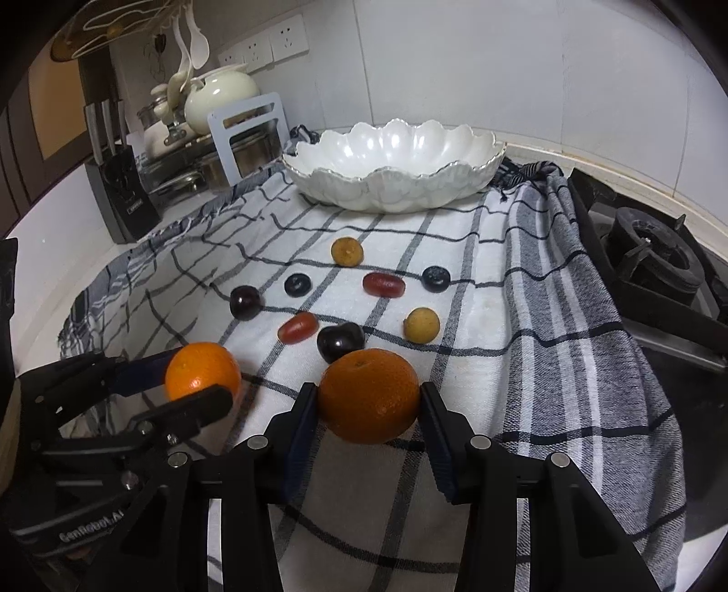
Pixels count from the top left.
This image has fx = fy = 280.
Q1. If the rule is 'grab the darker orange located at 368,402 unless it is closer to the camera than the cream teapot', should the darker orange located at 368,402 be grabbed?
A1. no

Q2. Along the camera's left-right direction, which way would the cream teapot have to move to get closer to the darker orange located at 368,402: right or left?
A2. right

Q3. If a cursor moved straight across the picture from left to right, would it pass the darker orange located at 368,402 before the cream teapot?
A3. no

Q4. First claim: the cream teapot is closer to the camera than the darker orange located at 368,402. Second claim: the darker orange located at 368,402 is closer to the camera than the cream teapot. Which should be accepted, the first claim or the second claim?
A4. the second claim

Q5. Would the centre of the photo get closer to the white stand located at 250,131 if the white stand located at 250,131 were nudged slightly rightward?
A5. yes

